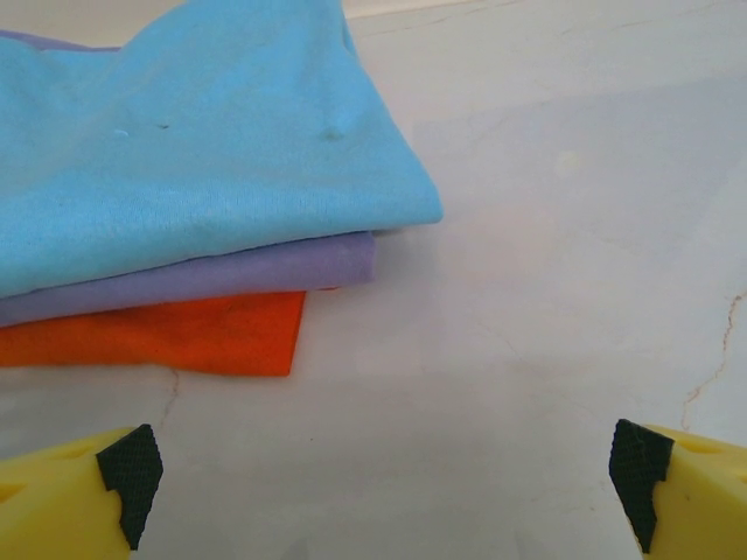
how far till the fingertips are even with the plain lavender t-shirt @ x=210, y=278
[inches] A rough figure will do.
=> 3 in ahead.
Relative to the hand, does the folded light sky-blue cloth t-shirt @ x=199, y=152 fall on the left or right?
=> Easy: left.
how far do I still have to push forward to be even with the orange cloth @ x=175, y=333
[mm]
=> 78 mm forward.
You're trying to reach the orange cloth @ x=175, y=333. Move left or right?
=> Left!
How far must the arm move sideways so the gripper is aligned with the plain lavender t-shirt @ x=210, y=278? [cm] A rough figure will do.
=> Roughly 6 cm left for the plain lavender t-shirt @ x=210, y=278.
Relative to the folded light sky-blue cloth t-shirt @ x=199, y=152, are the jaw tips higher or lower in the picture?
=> The jaw tips are lower in the picture.
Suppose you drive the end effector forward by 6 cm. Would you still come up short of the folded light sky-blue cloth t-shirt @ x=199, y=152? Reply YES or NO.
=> YES.
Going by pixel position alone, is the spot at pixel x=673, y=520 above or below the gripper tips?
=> In the 2D image, the spot at pixel x=673, y=520 is below the gripper tips.
